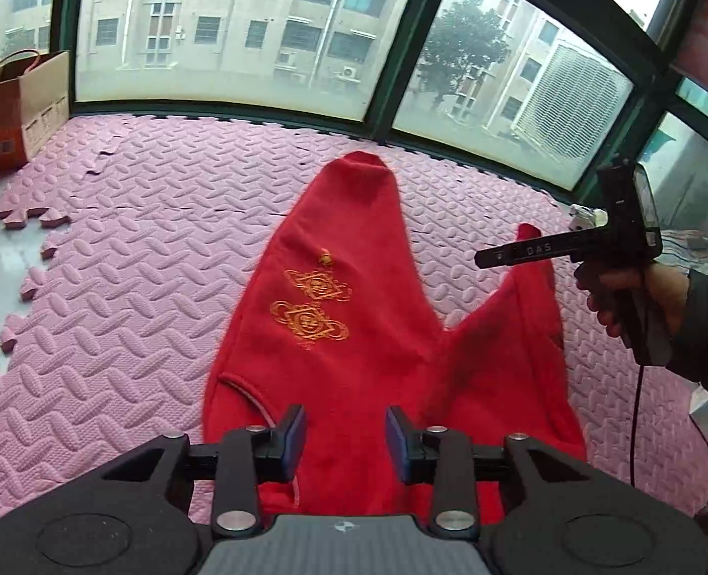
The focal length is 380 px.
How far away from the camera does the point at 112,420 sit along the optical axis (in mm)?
190

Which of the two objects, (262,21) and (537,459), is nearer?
(537,459)

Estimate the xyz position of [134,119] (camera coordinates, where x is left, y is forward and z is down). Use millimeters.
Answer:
(354, 495, -286)

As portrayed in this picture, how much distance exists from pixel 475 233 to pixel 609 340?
0.248 metres

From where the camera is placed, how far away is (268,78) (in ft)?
1.896

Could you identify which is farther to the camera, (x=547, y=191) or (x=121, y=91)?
(x=547, y=191)

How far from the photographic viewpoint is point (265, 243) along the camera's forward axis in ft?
1.165

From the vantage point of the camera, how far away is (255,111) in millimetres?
597

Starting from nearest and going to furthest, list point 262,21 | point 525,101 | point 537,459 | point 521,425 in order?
point 537,459, point 521,425, point 262,21, point 525,101

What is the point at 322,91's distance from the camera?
24.26 inches

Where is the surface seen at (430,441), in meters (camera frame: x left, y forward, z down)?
(-0.022, 0.099, 0.044)

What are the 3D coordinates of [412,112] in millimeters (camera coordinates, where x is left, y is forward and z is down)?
(-114, 677, -346)

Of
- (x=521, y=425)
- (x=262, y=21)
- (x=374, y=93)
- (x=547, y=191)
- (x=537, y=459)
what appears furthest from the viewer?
(x=547, y=191)

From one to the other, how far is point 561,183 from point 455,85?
0.424 m

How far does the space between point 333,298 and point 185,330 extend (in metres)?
0.123

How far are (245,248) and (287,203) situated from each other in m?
0.098

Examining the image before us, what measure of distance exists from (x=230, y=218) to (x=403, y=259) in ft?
0.600

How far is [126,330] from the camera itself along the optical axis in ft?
0.791

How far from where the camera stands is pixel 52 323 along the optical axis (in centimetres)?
22.0

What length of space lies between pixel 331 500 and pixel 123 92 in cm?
70.2

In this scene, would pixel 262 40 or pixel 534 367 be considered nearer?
pixel 534 367

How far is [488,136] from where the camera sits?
740 mm

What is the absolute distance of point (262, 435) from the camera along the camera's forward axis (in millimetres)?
98
